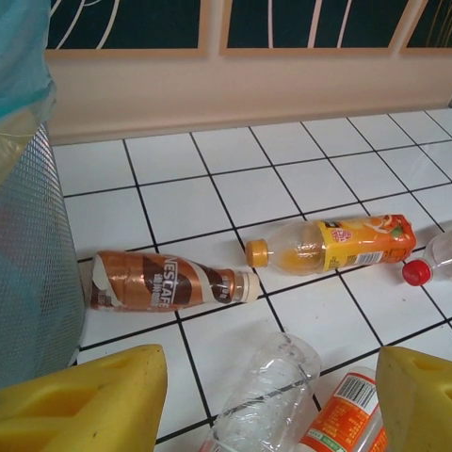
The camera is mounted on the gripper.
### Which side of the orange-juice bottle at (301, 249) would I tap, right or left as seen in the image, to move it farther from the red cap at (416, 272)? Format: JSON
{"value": "right"}

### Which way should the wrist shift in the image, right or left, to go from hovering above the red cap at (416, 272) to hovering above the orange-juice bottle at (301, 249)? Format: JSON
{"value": "left"}

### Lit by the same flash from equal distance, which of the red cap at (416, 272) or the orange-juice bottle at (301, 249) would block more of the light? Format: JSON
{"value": "the orange-juice bottle"}

